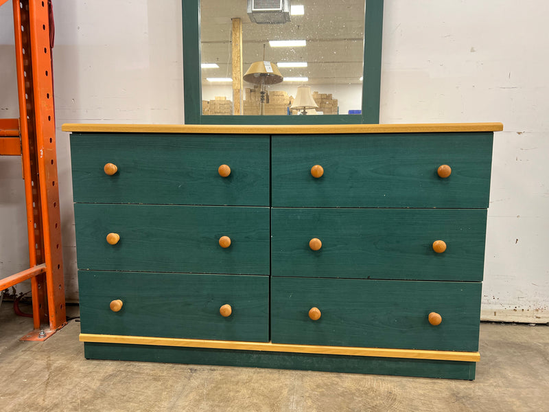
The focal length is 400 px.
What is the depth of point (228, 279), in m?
1.299
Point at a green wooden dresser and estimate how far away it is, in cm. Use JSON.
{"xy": [282, 243], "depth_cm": 127.4}
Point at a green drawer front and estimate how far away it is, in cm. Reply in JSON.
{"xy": [383, 169], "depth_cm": 121.8}
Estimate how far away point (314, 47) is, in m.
1.567
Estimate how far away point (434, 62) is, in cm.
159.9
